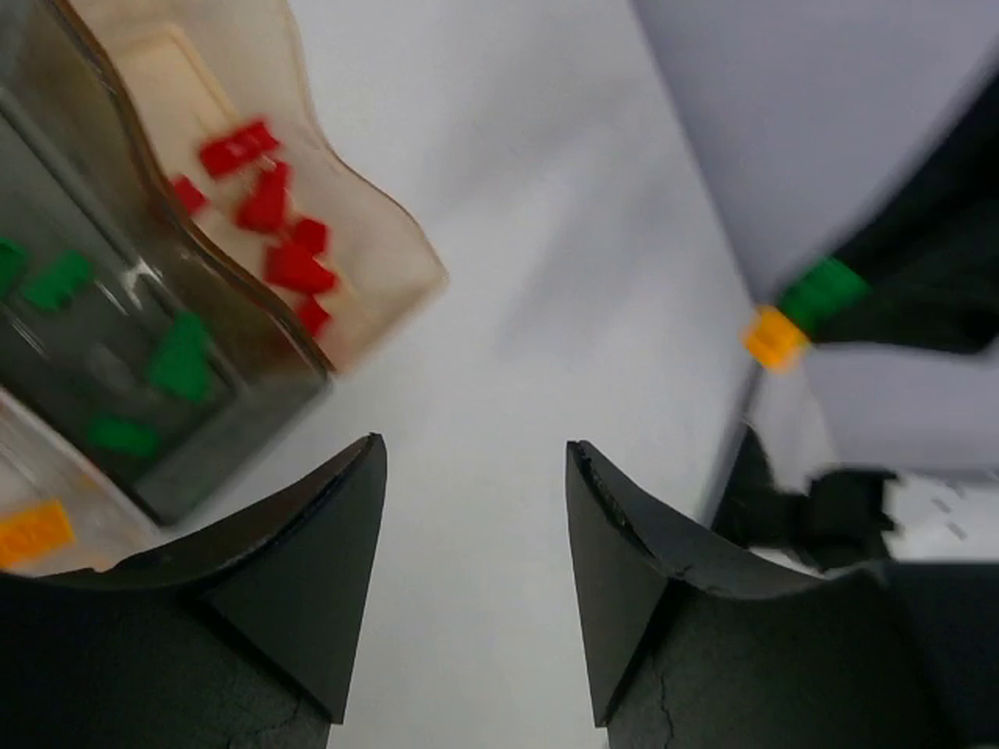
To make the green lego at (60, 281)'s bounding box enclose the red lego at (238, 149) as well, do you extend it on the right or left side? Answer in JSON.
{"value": "right"}
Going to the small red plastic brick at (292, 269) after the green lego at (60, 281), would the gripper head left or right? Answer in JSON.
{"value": "right"}
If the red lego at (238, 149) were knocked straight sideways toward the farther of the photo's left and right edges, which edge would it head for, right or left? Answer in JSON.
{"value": "right"}
